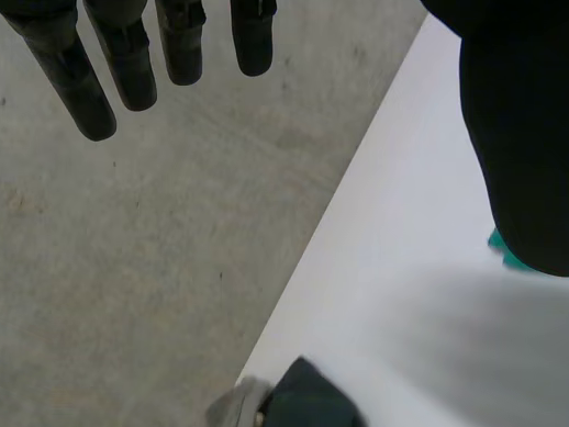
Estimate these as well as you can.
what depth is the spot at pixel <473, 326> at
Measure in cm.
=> 27.3
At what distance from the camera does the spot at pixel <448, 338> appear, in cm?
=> 28.7
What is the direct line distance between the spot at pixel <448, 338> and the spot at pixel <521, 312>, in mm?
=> 54
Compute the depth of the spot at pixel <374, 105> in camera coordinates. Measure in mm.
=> 725
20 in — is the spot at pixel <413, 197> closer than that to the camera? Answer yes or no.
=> Yes.
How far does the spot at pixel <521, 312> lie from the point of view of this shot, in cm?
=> 24.7
